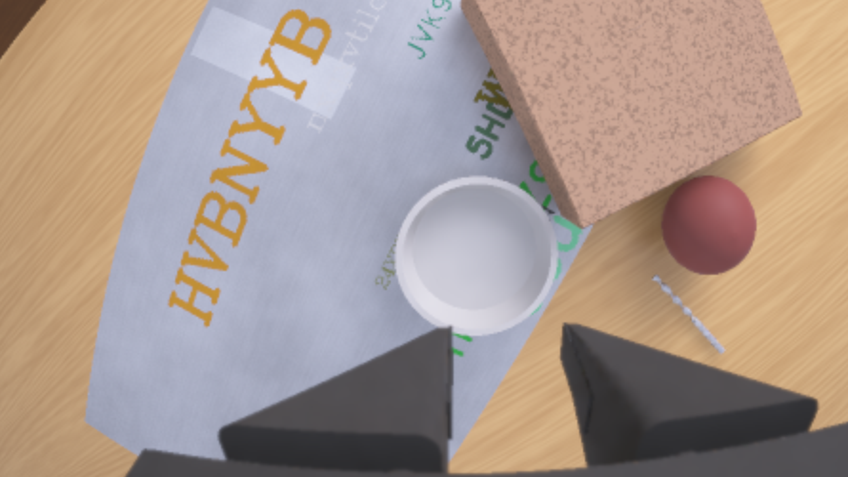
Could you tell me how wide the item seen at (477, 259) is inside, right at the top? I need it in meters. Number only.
0.060
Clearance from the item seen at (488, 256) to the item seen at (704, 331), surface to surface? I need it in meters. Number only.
0.055
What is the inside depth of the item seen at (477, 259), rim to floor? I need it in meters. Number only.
0.014
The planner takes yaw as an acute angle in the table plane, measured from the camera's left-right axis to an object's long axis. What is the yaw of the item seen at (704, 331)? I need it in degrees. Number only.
41
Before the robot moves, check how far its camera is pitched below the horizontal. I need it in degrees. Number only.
78
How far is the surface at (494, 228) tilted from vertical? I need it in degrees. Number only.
90
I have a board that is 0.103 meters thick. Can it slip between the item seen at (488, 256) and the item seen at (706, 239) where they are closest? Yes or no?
no
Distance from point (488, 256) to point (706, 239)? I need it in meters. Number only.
0.091
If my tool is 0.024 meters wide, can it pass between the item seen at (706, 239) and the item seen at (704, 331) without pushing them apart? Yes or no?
no
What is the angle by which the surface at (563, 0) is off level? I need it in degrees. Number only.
0
